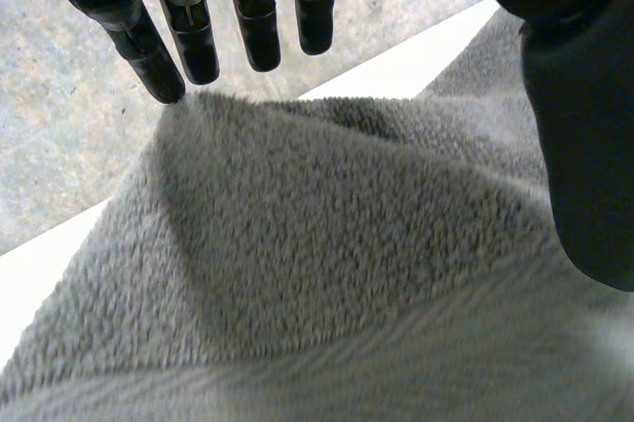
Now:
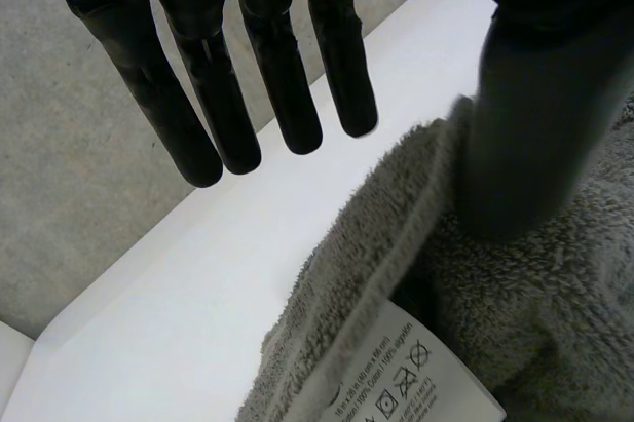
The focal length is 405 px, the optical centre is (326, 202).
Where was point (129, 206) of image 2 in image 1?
[80, 172]
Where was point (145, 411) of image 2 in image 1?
out of view
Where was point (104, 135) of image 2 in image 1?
[69, 86]
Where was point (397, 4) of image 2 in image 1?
[428, 25]
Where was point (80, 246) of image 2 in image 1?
[12, 204]
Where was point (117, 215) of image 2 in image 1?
[63, 178]
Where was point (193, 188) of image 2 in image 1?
hidden
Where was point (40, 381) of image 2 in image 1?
out of view
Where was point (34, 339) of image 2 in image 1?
out of view
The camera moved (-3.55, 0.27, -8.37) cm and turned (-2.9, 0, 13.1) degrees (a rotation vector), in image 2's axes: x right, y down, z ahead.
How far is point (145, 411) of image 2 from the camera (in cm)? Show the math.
Match in image 1: out of view, so can't triangulate
Depth by eye ≈ 34.6 cm
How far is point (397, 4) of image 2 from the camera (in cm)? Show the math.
Match in image 1: (428, 25)
Lens distortion: small
Without the rotation = (428, 25) rotated by (2.9, 0, -13.1) degrees = (384, -19)
Parallax in y = -19 - 4 = -23 px
Pixels from centre = -19 - 202 = -221 px
Depth = (focal length * move down - pixels from centre * move ahead) / parallax = (405 * 0.27 - (-221) * (-8.37)) / (-23) = (109.35 - 1849.77) / (-23) = -1740.42 / (-23) = 75.7 cm
